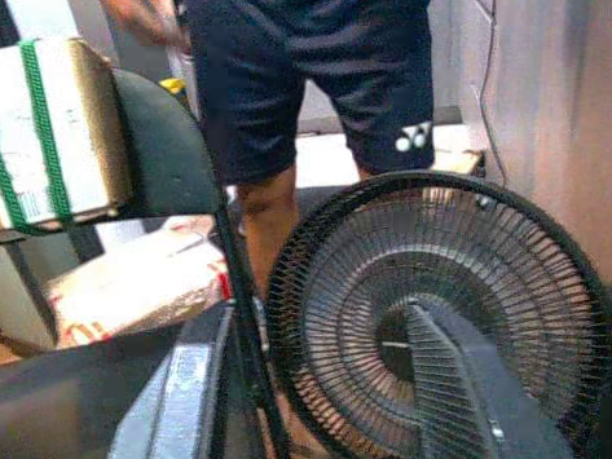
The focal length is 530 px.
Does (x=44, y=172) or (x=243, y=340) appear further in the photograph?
(x=243, y=340)

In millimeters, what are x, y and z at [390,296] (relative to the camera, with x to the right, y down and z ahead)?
(88, 71, 561)

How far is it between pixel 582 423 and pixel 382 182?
0.29m

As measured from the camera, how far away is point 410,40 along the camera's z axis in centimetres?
72.8

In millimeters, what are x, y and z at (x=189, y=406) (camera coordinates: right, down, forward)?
(-17, 26, 74)

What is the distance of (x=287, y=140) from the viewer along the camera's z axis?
34.10 inches

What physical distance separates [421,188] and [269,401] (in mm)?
315

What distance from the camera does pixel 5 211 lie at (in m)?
0.51

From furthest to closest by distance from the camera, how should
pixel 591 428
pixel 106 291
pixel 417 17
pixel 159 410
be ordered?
pixel 106 291 → pixel 417 17 → pixel 591 428 → pixel 159 410

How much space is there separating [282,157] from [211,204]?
29.4 cm

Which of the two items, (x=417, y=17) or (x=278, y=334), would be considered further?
(x=417, y=17)

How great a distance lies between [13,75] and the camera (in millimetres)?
488

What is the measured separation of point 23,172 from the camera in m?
0.51

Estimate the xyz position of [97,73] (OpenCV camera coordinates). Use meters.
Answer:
(-0.214, -0.161, 0.528)

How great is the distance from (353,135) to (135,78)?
1.180ft

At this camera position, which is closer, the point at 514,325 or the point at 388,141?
the point at 514,325

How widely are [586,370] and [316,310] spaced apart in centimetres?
26.6

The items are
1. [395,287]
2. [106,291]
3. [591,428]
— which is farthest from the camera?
[106,291]

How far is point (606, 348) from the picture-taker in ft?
1.59

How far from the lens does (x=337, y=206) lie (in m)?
0.52

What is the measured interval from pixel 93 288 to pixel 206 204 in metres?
0.70

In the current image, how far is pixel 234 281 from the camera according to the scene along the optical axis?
0.62 m

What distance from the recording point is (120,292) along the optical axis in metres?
1.14
